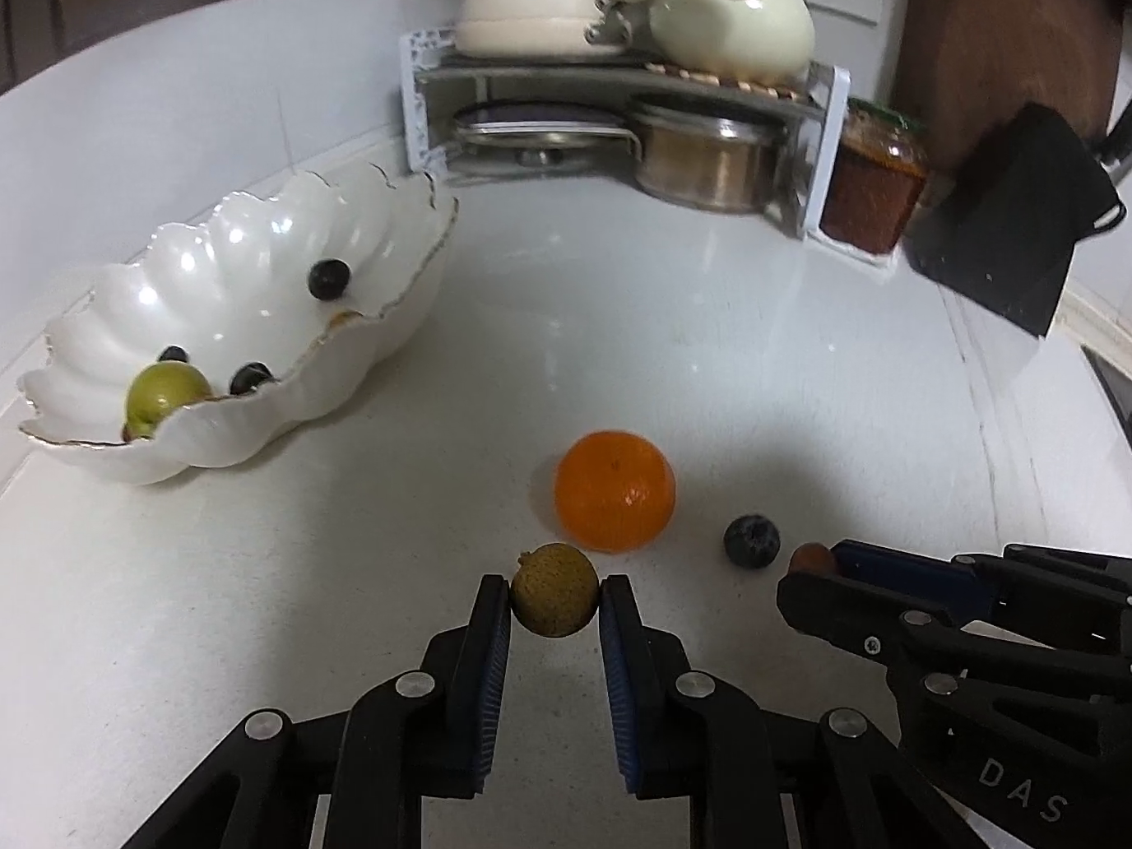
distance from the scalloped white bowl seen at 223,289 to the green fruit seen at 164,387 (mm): 168
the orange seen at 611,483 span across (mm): 44
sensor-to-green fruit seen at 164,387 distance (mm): 183
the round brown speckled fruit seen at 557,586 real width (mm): 21
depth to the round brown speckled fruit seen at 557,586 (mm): 114
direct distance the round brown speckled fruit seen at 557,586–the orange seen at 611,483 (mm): 65
